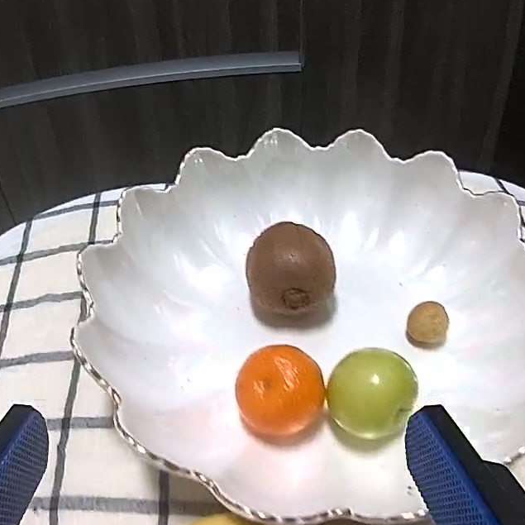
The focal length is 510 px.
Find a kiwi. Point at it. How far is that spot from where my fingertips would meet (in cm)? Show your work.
Where the fingertips would meet: at (225, 407), depth ~ 13.1 cm
Kiwi: at (289, 261), depth ~ 29.8 cm
Ahead = object depth - fingertip depth = 29.8 - 13.1 = 16.7 cm
Right of the fingertips ~ 3.7 cm
Down from the fingertips ~ -4.2 cm
Straight-line distance = sqrt(ahead**2 + right**2 + down**2) = sqrt(16.7**2 + 3.7**2 + (-4.2)**2) = 17.6 cm
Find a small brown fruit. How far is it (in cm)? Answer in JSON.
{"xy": [427, 322], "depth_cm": 29.1}
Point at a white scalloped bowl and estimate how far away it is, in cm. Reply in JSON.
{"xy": [170, 329], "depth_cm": 32.0}
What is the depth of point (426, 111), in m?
0.880
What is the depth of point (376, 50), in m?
0.793
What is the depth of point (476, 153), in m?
0.949
